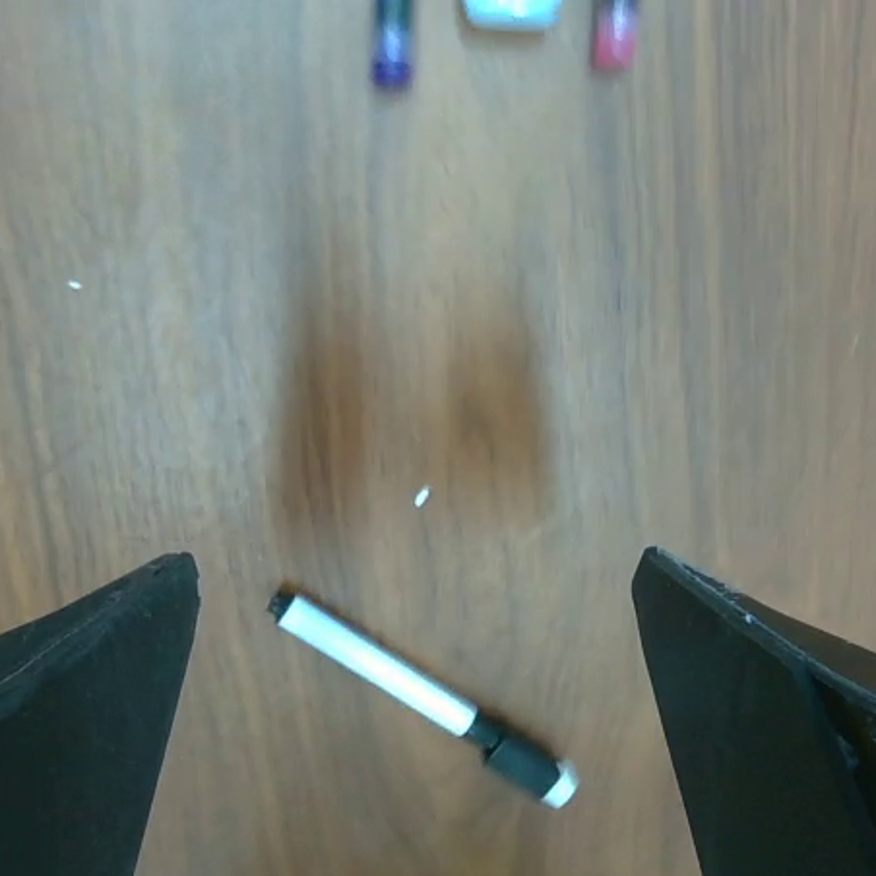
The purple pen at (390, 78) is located 124 millimetres from the end effector's fingertips.
